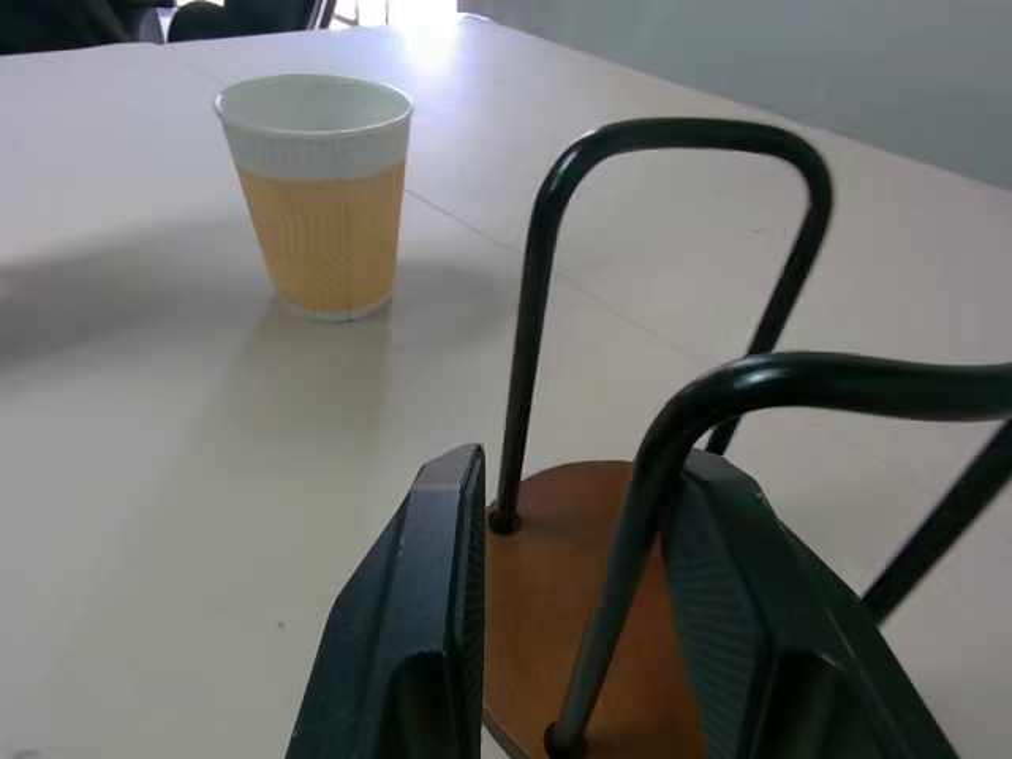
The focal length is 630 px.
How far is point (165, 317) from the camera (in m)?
0.271
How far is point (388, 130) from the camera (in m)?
0.242
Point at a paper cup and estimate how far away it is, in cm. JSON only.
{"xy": [318, 143], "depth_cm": 23.0}
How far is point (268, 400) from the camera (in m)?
0.240
